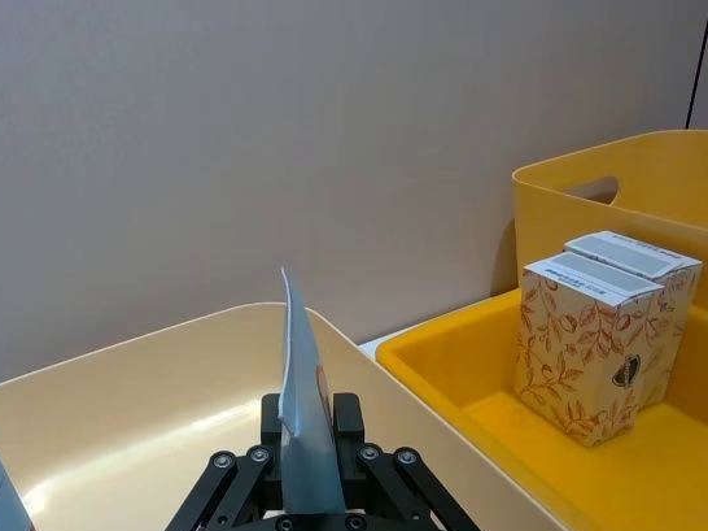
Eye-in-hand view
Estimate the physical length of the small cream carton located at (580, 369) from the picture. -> 4.1 in
